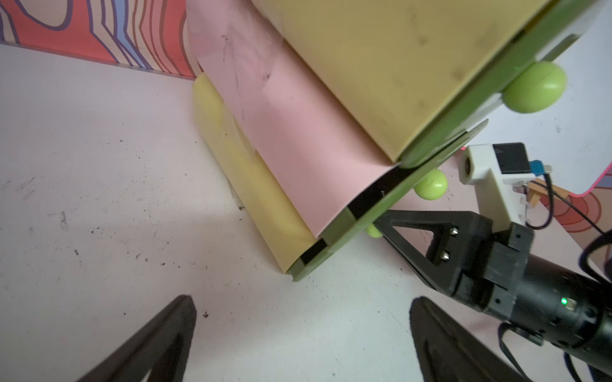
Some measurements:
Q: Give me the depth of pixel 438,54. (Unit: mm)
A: Close to 60 mm.
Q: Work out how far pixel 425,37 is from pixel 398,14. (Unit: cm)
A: Straight line: 1.1 cm.
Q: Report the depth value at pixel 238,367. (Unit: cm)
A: 16.1 cm.
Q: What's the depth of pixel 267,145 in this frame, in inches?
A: Pixel 267,145 sits about 5.6 in away.
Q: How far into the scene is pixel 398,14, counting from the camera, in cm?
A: 6.3 cm or so.
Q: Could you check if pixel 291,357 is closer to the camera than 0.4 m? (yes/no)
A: Yes.
